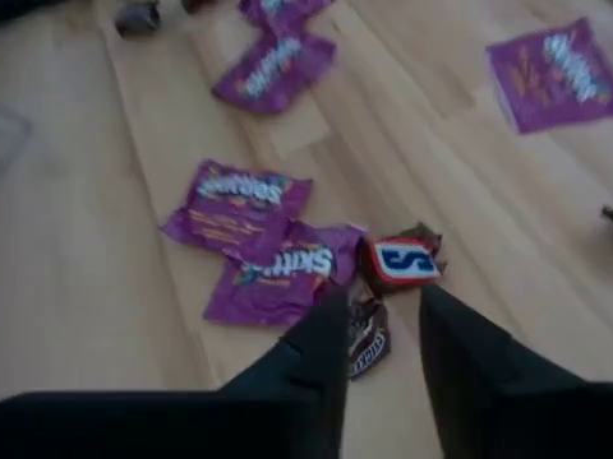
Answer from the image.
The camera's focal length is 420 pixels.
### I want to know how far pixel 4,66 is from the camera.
0.407 m

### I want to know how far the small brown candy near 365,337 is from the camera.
0.198 m

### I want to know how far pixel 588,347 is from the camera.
0.195 m

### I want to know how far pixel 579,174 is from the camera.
0.238 m

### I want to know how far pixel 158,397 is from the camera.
0.037 m

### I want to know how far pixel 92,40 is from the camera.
0.401 m

